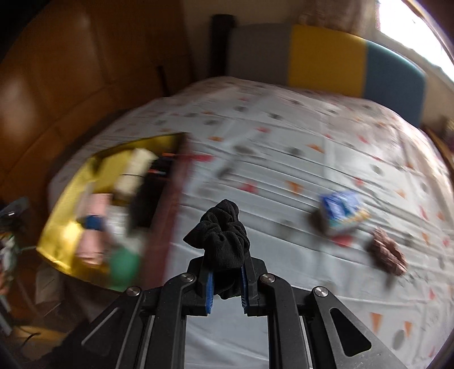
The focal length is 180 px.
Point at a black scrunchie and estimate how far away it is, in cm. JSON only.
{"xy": [220, 241], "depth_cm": 9.1}
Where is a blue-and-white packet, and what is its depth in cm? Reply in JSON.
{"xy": [340, 211], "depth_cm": 19.2}
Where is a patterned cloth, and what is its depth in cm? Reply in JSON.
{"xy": [284, 170], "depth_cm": 28.0}
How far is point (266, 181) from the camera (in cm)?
26.7
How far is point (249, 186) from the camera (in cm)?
26.4
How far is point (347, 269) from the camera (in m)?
0.168
